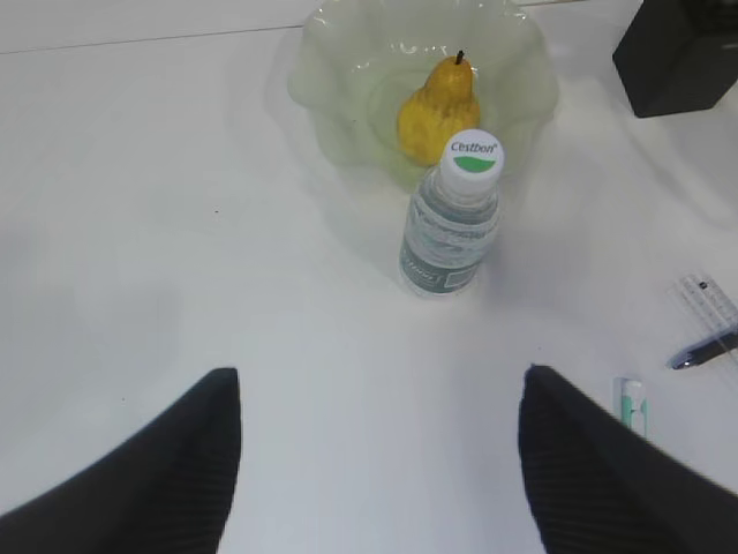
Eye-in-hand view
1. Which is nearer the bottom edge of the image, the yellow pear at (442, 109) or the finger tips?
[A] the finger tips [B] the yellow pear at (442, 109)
A
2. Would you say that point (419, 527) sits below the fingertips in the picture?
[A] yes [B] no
A
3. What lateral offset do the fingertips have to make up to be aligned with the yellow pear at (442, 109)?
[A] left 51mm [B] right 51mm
B
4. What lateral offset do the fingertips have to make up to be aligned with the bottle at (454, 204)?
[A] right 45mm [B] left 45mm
A
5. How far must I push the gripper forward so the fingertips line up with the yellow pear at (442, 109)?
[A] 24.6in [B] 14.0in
B
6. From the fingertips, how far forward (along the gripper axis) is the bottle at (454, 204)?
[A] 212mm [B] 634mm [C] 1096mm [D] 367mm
A
